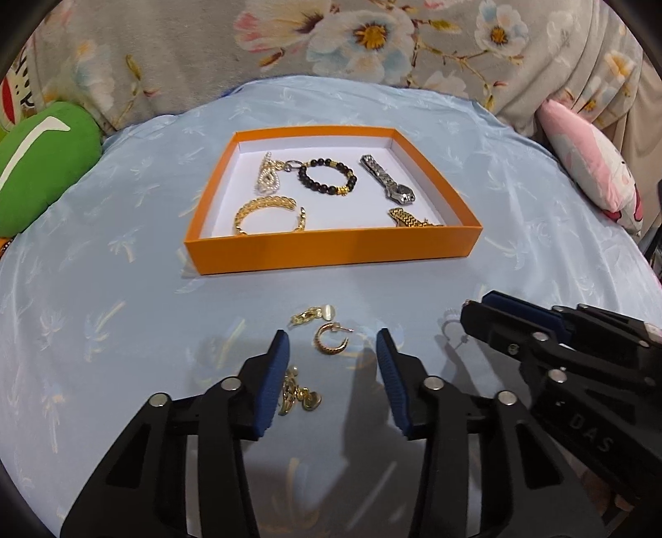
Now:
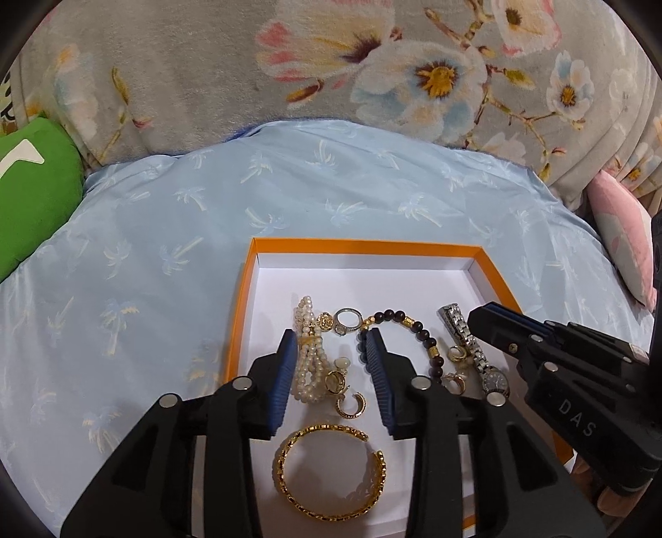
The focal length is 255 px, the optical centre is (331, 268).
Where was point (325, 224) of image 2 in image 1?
hidden
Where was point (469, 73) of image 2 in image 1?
[397, 27]
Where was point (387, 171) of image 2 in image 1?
[332, 101]
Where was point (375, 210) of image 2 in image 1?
[322, 123]
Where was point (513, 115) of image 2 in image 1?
[446, 56]
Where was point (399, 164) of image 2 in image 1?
[343, 96]
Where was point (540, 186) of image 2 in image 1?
[486, 115]
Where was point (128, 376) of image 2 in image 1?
[149, 210]
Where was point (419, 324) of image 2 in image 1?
[340, 164]
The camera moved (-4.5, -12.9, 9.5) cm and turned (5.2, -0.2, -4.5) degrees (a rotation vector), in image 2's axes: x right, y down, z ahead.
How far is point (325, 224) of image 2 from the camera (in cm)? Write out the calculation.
In image 1: hidden, so can't triangulate
Estimated depth ~ 25.6 cm
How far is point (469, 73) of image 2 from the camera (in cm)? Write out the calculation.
In image 1: (397, 27)
Lens distortion: too large to triangulate
Estimated depth ~ 25.9 cm
